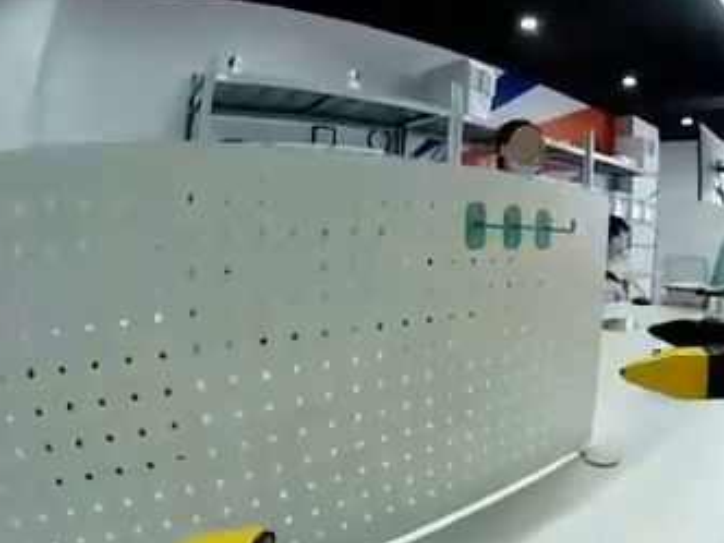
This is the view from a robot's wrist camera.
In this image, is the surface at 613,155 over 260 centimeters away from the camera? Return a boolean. true
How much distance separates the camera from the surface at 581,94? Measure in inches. roughly 169.2 inches
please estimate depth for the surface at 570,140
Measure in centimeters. roughly 428.4 centimeters
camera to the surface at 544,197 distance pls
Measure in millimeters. roughly 474 millimeters
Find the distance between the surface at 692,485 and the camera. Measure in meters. roughly 0.423 meters
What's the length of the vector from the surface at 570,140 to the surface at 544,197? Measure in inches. roughly 175.0 inches
